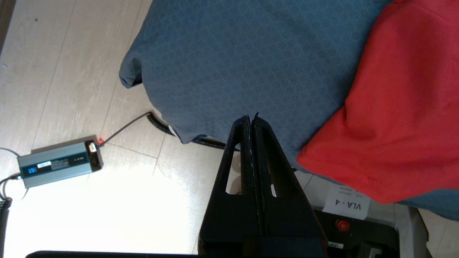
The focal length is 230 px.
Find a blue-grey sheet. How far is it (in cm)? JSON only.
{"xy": [233, 58], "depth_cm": 19.8}
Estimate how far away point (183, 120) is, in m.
0.273
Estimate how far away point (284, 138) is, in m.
0.232
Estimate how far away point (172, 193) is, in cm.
79.2
